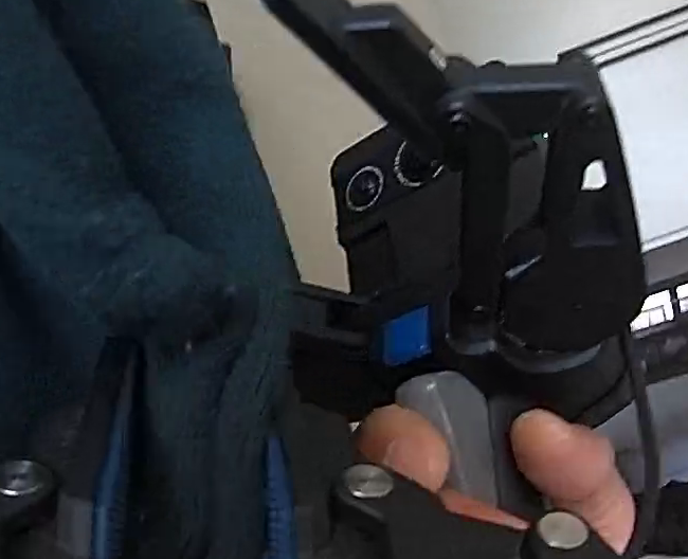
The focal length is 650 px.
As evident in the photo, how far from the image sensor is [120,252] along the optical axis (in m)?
0.10

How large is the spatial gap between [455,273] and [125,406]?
0.13 m

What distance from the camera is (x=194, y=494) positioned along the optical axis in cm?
11.3

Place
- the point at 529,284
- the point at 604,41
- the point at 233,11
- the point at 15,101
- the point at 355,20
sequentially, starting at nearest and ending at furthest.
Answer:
the point at 15,101 → the point at 355,20 → the point at 529,284 → the point at 233,11 → the point at 604,41

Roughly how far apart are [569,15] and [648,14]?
0.23 m

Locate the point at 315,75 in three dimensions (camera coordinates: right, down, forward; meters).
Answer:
(-0.018, -0.147, 0.457)

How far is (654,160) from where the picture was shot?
5.310 feet

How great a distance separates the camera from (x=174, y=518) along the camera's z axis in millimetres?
111

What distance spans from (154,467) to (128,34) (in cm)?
8.3

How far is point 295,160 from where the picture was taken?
0.39 metres

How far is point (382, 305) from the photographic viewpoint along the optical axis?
0.705ft

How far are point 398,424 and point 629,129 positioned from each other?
5.559 feet

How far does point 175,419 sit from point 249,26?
12.91 inches

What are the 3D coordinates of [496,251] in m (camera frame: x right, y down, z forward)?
(0.041, -0.007, 0.173)

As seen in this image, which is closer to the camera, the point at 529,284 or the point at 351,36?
the point at 351,36

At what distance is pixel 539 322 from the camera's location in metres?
0.19

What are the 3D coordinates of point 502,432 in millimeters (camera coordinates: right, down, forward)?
(48, 45, 186)

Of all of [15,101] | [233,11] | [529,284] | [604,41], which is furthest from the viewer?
[604,41]

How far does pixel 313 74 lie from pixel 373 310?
0.29 metres

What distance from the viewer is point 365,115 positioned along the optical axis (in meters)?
0.53

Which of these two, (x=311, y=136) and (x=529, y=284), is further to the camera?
(x=311, y=136)

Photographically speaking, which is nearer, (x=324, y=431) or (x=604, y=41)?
(x=324, y=431)

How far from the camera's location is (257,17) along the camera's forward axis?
1.307 ft
